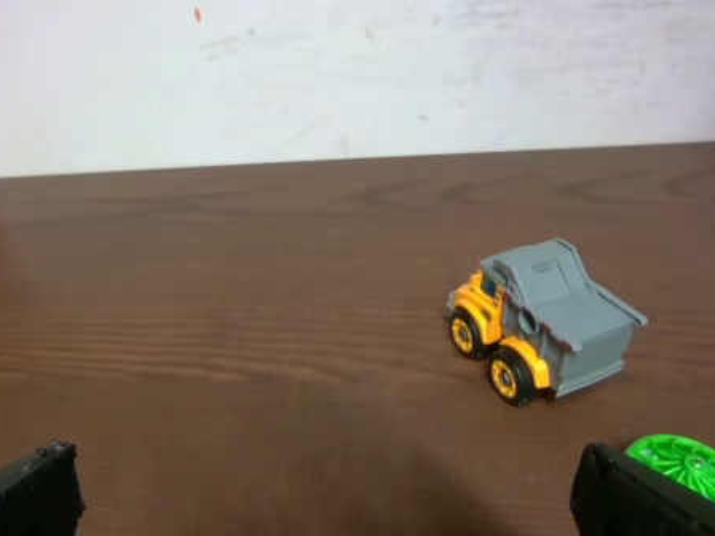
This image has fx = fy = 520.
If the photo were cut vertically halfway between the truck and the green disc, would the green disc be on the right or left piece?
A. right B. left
A
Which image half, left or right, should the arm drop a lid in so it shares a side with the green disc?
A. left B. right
B
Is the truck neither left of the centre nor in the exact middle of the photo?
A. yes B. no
A
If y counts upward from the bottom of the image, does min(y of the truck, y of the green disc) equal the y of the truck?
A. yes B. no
B
